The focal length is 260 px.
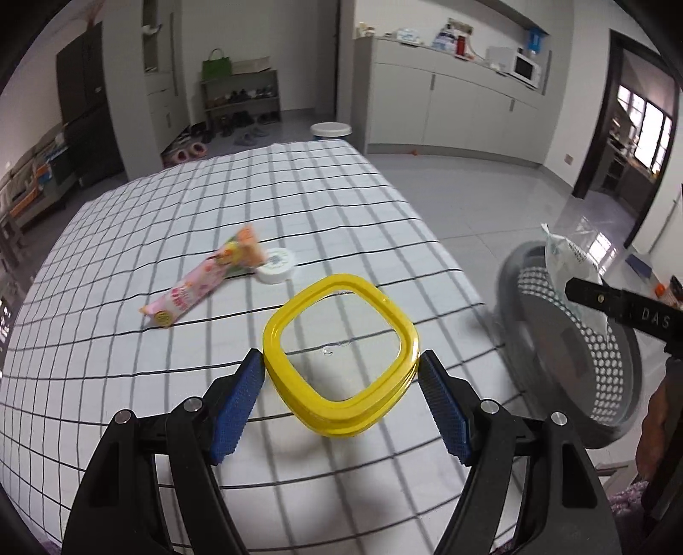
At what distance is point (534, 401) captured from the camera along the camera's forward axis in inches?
6.10

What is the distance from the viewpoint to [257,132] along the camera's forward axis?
1.882m

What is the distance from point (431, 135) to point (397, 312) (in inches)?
75.11

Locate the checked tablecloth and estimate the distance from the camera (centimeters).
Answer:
[128, 239], 28.4 centimeters

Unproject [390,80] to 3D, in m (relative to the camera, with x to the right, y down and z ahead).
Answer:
(0.294, -1.233, 1.200)

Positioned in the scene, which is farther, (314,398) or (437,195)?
(437,195)

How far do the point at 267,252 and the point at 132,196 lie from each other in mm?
396

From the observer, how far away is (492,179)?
1.532 meters

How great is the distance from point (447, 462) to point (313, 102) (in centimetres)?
321.9

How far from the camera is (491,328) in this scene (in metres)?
0.208

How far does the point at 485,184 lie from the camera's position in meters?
1.458

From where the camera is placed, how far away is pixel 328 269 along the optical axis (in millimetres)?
252

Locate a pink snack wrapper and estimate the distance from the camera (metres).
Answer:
(201, 284), 0.203 metres

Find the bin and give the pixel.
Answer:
(598, 363)

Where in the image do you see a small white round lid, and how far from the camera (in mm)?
[276, 266], 240 mm

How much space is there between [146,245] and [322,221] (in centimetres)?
24.1

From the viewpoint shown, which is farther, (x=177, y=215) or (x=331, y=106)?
(x=331, y=106)

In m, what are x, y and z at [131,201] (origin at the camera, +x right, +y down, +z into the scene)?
(-0.401, -0.161, 0.361)

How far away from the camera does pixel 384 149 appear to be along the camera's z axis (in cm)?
158.9

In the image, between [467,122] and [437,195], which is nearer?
[437,195]

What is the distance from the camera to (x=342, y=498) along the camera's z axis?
0.123 metres
